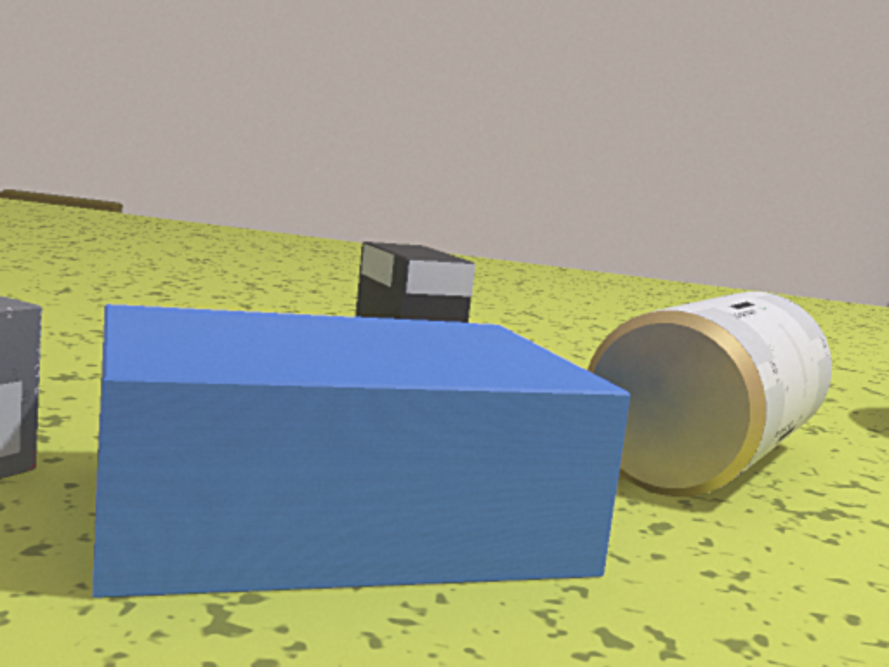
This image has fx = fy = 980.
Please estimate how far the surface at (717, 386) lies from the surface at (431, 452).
12.7 centimeters

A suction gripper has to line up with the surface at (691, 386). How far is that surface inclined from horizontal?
90°

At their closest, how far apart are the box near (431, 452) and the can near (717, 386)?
3.4 centimeters

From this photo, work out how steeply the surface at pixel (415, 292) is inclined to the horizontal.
90°

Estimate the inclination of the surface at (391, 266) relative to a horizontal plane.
90°

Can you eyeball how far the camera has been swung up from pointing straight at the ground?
80°

